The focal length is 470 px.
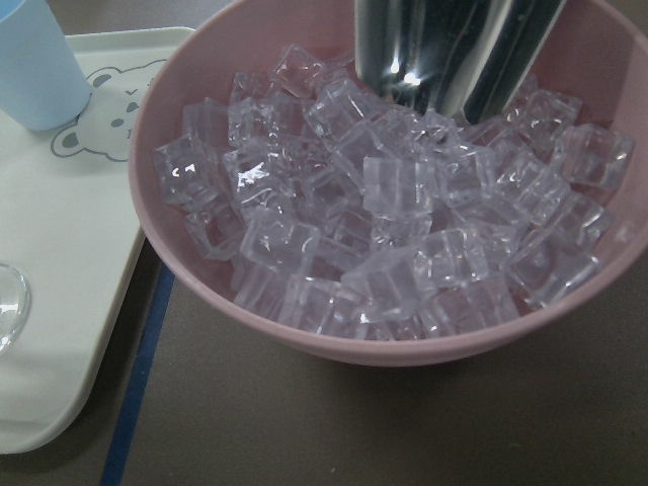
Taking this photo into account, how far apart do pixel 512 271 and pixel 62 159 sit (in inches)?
12.01

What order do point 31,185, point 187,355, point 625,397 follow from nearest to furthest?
point 625,397 → point 187,355 → point 31,185

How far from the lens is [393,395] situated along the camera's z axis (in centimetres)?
21.4

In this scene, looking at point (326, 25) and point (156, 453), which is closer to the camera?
point (156, 453)

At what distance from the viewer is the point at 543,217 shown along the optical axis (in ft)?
0.569

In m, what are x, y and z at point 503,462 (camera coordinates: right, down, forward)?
(0.074, 0.089, 0.194)

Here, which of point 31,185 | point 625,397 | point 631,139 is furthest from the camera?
point 31,185

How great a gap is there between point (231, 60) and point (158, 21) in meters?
0.214

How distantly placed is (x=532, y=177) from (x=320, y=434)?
0.141 m

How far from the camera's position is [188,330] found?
0.807 feet

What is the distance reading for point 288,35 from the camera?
0.244m

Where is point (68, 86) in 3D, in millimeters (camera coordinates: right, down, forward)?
(-181, -112, 331)

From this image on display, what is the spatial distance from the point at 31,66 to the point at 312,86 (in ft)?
0.645

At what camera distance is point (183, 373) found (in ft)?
0.768

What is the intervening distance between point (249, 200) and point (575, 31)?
157mm

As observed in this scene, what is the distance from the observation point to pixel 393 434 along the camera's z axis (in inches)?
8.10

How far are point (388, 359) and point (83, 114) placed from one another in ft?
1.036

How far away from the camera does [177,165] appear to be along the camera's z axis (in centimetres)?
19.5

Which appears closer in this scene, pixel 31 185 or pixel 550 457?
pixel 550 457

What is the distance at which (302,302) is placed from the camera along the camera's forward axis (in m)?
0.160

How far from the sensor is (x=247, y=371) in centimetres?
23.0

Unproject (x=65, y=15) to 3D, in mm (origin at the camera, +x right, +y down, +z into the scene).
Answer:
(-236, -210, 427)
